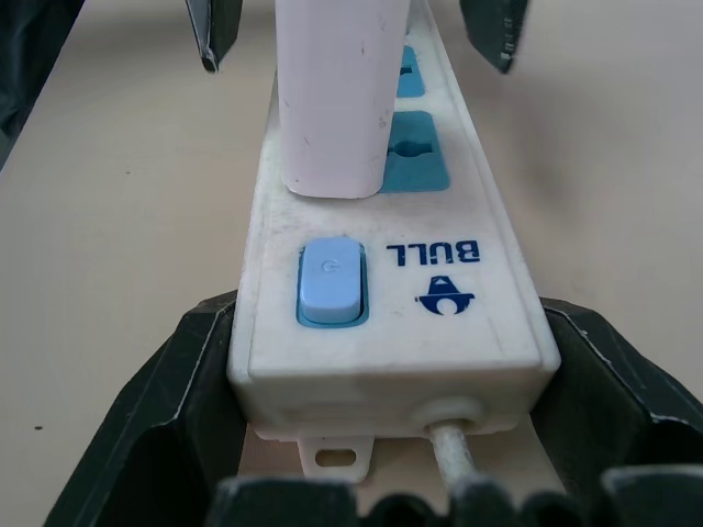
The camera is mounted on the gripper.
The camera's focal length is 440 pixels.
Q: depth from camera for the blue switch at (x=330, y=283)
I need it in cm.
A: around 7.7 cm
Q: depth from camera for point (x=315, y=396)
I need it in cm.
A: around 7.3 cm
Q: depth from camera for point (x=452, y=101)
I need it in cm.
A: around 11.9 cm
Q: depth from camera for point (x=565, y=215)
I need it in cm.
A: around 15.2 cm
Q: depth from camera for point (x=430, y=406)
I need it in cm.
A: around 7.5 cm
Q: depth from camera for point (x=292, y=287)
I need it in cm.
A: around 8.0 cm
